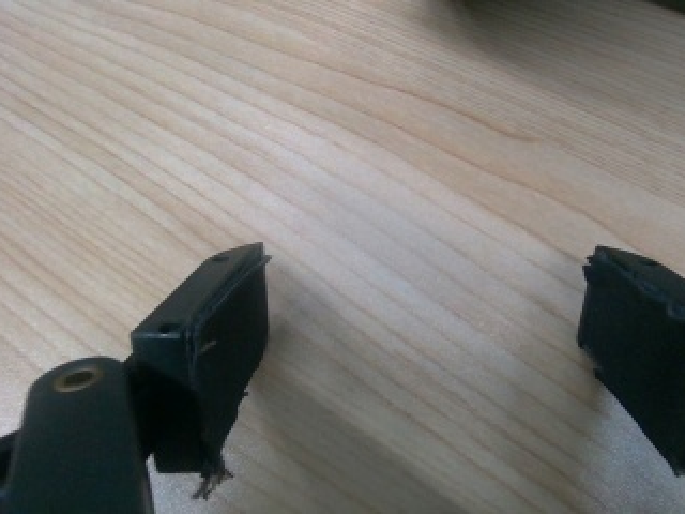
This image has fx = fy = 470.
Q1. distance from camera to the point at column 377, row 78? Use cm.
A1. 14.6

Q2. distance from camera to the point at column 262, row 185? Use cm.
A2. 12.9

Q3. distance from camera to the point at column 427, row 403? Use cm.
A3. 9.8

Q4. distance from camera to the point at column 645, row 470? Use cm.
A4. 8.9

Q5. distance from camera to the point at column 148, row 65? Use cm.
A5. 15.5

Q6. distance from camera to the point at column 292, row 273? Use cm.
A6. 11.5

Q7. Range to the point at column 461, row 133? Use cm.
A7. 13.3

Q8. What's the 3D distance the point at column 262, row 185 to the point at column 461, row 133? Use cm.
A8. 5.9

